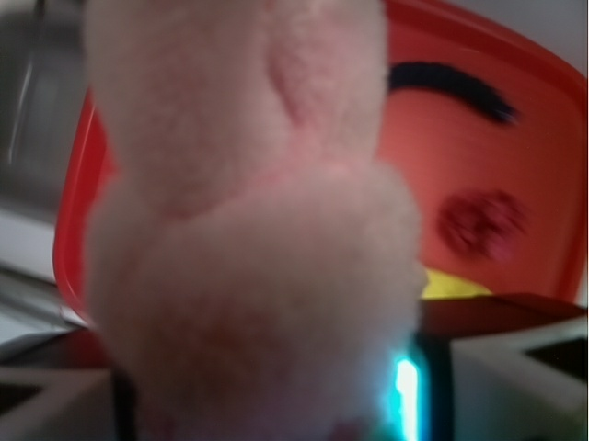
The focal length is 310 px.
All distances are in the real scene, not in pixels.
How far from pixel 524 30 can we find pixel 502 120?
7.1 centimetres

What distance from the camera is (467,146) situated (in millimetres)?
199

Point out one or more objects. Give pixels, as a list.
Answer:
- pink bunny [248,231]

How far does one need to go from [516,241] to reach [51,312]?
34.2cm

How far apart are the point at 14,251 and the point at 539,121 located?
396 mm

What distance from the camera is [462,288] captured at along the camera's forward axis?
0.204 meters

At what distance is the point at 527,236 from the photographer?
203 mm

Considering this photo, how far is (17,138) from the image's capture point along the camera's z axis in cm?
20.7

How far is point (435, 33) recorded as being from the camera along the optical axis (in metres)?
0.193

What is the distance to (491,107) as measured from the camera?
193 mm

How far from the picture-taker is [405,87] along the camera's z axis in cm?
19.5

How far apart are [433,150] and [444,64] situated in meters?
0.055

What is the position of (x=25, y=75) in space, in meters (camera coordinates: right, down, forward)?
(-0.188, -0.111, 0.203)

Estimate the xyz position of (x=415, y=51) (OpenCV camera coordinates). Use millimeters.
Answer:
(90, -115, 194)

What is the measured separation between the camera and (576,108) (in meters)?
0.196
